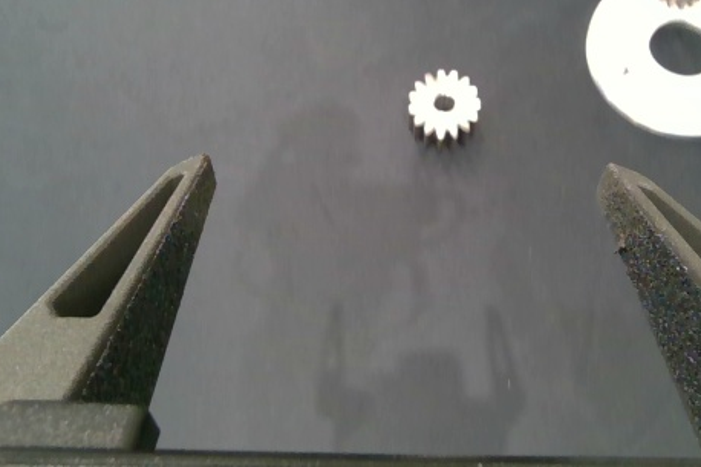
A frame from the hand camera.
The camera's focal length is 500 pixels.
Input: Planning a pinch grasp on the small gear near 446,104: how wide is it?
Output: Roughly 0.049 m.
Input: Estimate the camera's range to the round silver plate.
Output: It's 0.362 m away.
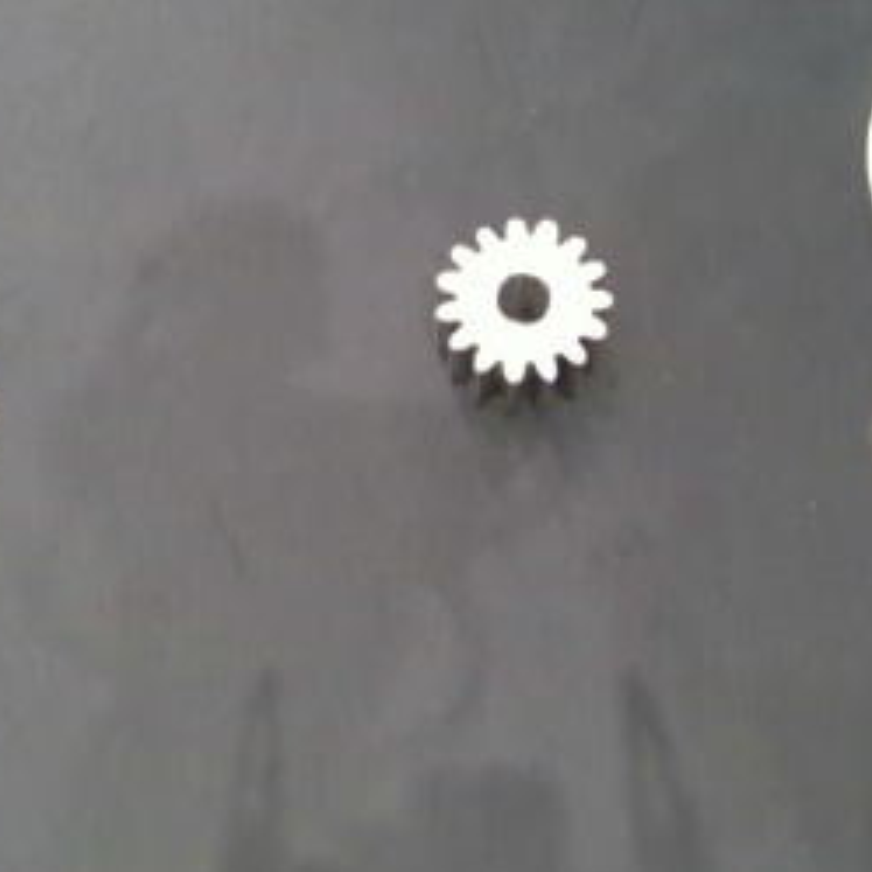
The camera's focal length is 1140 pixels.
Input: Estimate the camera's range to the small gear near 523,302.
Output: It's 0.345 m away.
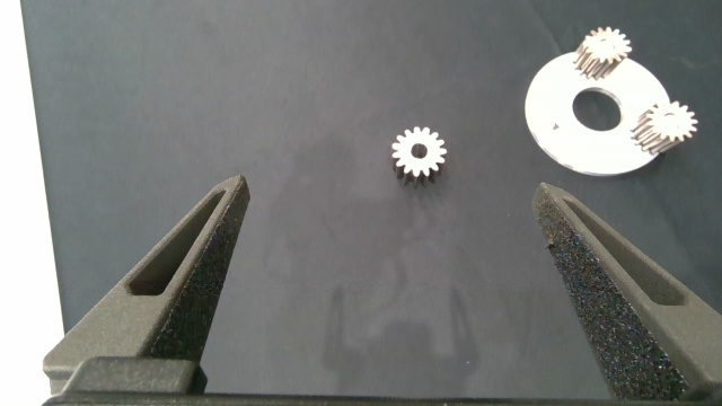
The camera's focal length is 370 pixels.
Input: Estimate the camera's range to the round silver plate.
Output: It's 0.359 m away.
